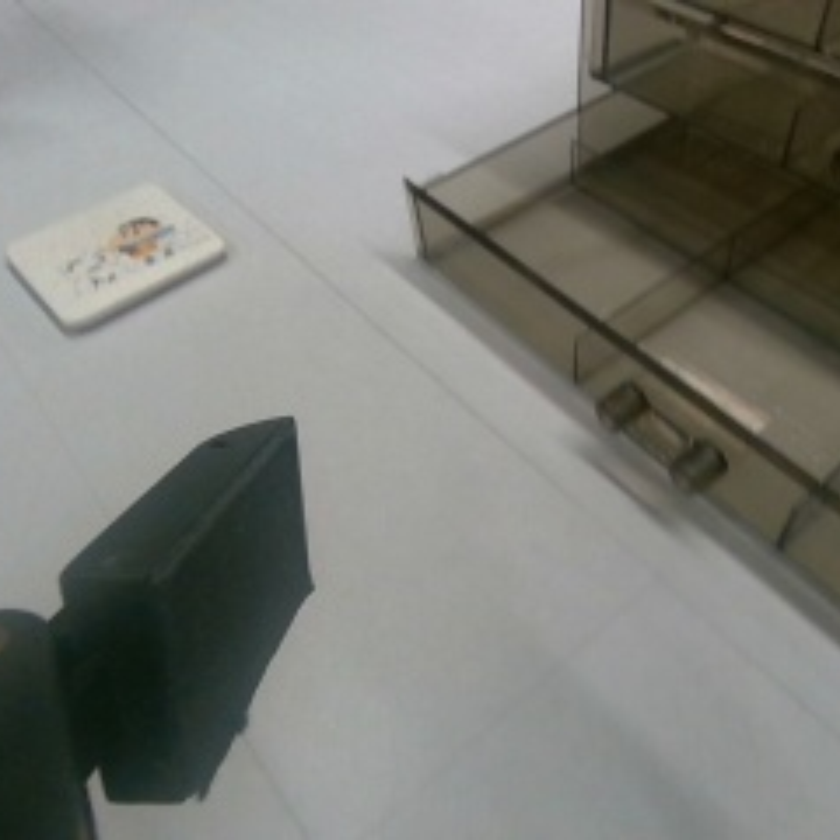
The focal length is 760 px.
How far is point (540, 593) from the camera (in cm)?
17.8
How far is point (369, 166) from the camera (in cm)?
29.7
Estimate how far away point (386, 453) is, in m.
0.206
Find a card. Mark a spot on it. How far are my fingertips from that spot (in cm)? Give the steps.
Where the fingertips would meet: at (580, 463), depth ~ 11.2 cm
Card: at (106, 257), depth ~ 25.4 cm
Ahead = object depth - fingertip depth = 25.4 - 11.2 = 14.2 cm
Right of the fingertips ~ -14.7 cm
Down from the fingertips ~ -6.1 cm
Total distance = sqrt(ahead**2 + right**2 + down**2) = sqrt(14.2**2 + (-14.7)**2 + (-6.1)**2) = 21.3 cm
